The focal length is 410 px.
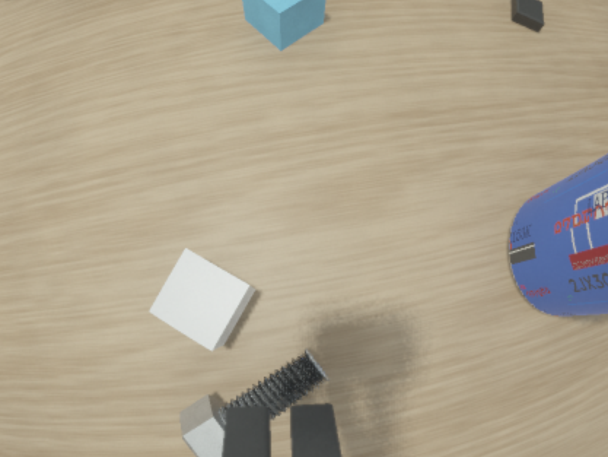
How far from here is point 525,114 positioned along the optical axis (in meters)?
0.232

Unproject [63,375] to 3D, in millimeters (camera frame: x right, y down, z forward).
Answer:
(-132, 83, 189)

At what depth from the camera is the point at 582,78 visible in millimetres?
242

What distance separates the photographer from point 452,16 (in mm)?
245

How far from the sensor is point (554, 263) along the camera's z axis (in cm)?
16.6

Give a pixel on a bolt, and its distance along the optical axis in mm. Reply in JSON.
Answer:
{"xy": [269, 393], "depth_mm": 172}

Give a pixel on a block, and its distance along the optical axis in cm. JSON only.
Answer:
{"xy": [283, 2], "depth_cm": 20.0}

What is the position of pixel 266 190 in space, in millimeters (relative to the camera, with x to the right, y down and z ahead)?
(-20, -20, 215)

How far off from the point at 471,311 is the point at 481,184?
0.072 meters

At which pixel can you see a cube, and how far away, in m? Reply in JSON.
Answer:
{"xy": [201, 301], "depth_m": 0.169}

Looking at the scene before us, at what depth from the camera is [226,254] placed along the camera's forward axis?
20.7cm

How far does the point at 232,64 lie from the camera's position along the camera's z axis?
0.230 meters

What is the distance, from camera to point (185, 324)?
0.167 meters

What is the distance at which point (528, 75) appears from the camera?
0.239m
